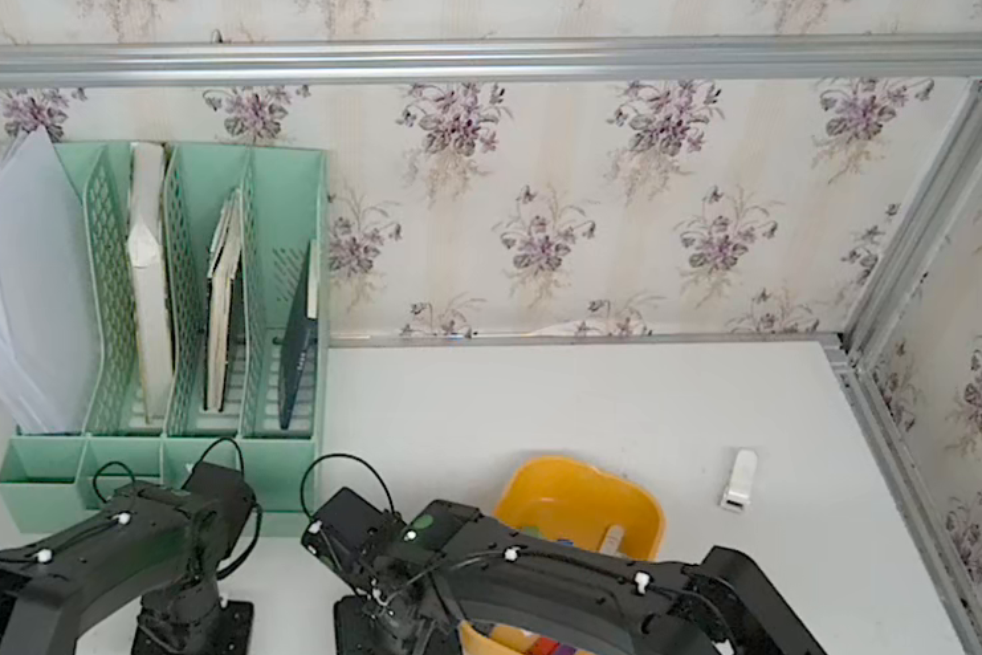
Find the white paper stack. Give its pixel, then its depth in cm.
(12, 273), 96.5 cm
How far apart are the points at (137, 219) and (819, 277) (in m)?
0.839
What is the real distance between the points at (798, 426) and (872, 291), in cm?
22.1
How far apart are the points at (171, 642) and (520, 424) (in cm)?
51.5
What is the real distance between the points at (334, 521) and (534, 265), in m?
0.570
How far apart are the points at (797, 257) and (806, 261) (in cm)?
1.4
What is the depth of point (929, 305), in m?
1.162
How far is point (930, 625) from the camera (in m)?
0.998
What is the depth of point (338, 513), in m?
0.774
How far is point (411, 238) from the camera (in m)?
1.167
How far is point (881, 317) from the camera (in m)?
1.225
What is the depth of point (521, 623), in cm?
64.3
